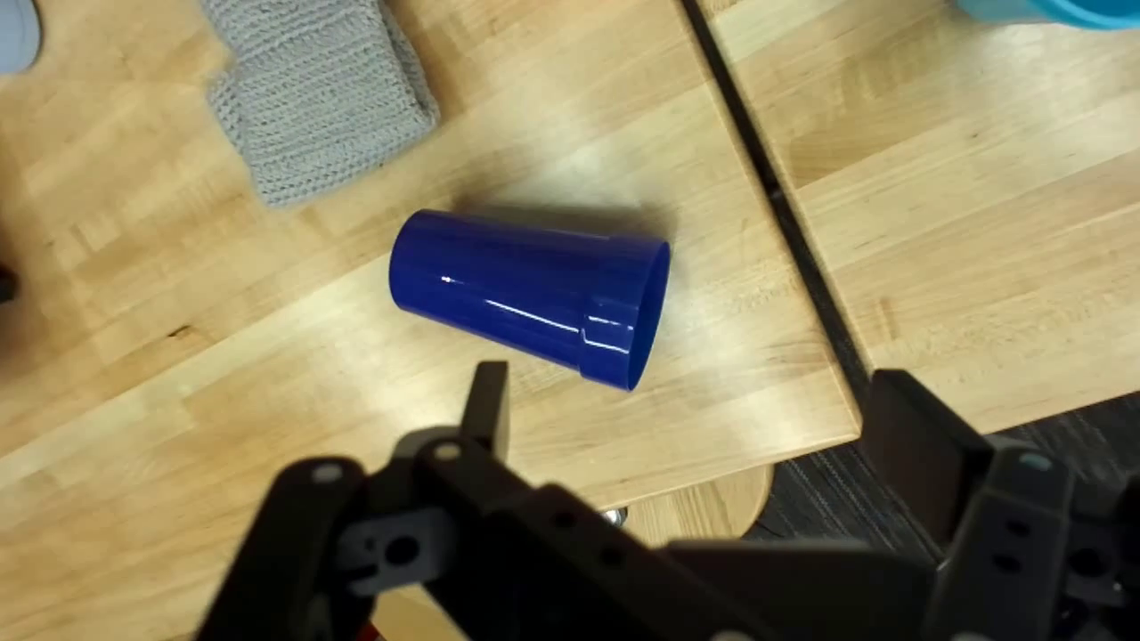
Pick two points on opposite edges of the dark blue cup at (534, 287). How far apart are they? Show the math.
Physical span ≈ 16.4 cm
Edge pixels: (393, 252), (658, 319)
Span in pixels = √((658 − 393)² + (319 − 252)²) = 273 px
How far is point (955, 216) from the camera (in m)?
0.35
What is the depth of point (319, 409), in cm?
51.0
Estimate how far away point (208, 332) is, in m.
0.52
